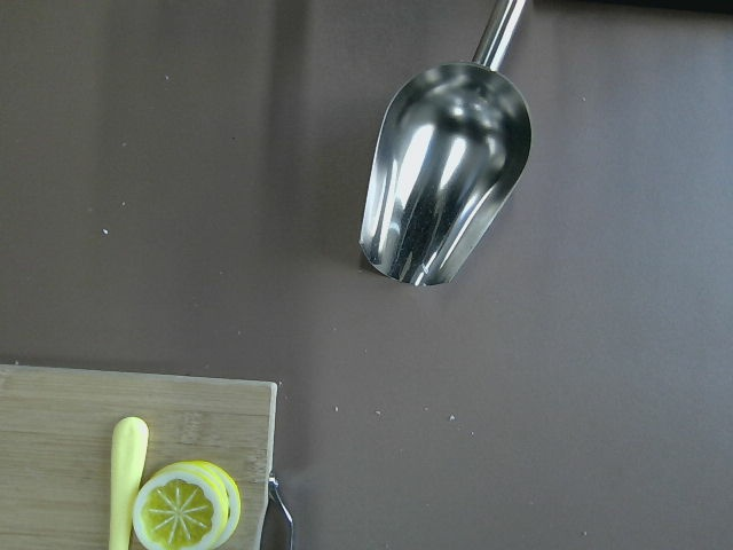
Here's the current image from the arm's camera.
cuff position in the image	not in the image
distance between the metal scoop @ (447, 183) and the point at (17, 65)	322mm
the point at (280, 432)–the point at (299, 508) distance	54mm
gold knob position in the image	not in this picture
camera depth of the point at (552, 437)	372mm
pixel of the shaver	not in the image
